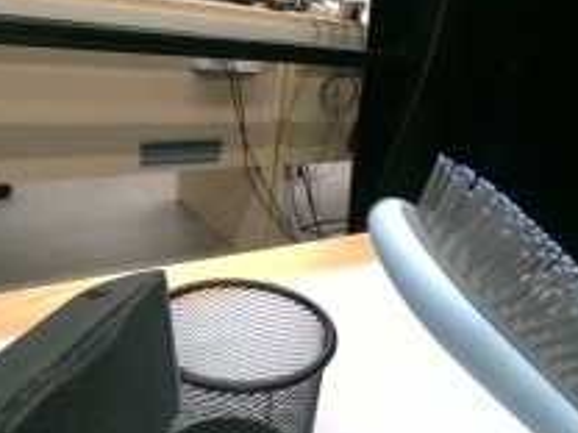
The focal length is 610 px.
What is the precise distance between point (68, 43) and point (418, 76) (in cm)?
75.8

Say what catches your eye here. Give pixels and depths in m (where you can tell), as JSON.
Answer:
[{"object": "hairbrush", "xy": [529, 326], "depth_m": 0.160}, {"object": "mesh cup", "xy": [237, 403]}]

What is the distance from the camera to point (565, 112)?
1.35 m

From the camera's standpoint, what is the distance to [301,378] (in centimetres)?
25.4

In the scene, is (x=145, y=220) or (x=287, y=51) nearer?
(x=287, y=51)

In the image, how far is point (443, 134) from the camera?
152.0cm

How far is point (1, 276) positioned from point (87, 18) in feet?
2.42

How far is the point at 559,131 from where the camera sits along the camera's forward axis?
1366 mm

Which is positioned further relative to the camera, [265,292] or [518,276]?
[265,292]

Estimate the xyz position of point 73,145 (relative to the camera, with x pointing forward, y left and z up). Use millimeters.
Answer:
(1479, 474, 156)

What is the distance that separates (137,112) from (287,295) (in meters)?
1.27

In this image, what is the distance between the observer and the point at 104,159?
1.53 metres

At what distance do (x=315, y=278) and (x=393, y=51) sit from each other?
1003 mm

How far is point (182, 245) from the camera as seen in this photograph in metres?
1.95

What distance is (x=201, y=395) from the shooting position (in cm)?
25.1

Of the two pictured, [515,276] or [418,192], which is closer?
[515,276]

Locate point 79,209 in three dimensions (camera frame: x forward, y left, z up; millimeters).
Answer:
(2097, 660, 17)

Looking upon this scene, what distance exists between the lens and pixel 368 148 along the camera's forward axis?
1.51 meters
